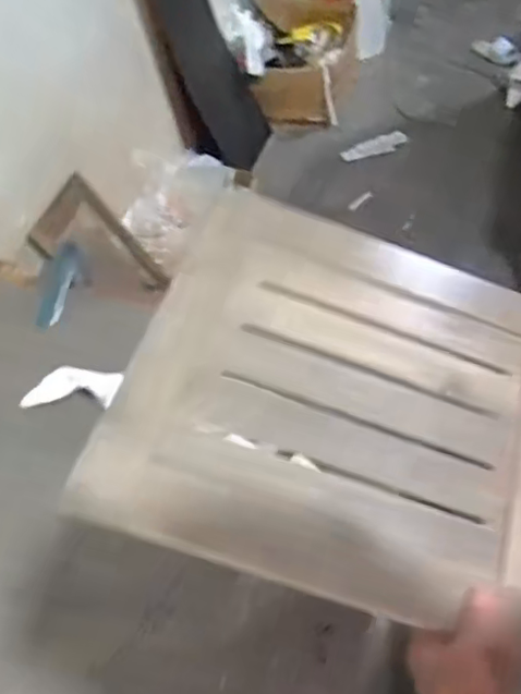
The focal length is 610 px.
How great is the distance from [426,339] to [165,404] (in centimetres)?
26.9

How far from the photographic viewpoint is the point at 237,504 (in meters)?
0.477

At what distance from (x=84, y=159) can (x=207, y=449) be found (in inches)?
67.09

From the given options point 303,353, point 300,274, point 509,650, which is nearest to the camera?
point 509,650

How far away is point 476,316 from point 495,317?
2.0 cm

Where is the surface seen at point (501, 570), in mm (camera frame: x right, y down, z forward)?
(203, 185, 469)

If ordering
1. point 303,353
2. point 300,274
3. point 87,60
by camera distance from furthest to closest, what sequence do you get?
point 87,60
point 300,274
point 303,353

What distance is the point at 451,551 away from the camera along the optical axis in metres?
0.476

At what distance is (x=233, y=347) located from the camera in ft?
1.895

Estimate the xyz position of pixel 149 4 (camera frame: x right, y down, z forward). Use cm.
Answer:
(-32.5, -102.1, 232.5)

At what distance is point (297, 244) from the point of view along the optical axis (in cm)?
66.5

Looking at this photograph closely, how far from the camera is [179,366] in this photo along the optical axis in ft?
1.811

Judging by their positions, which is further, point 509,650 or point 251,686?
point 251,686

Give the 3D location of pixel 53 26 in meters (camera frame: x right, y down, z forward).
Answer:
(-0.521, -0.790, 1.942)

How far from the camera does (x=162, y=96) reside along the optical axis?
2356 millimetres

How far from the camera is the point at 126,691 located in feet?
1.976

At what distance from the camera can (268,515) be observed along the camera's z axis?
475mm

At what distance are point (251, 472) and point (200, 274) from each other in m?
0.210

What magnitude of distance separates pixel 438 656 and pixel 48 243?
1.590m

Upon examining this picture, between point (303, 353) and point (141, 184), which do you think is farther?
point (141, 184)

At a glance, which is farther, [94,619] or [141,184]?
[141,184]

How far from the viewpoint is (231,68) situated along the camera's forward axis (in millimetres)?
2664

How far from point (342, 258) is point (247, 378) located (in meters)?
0.184
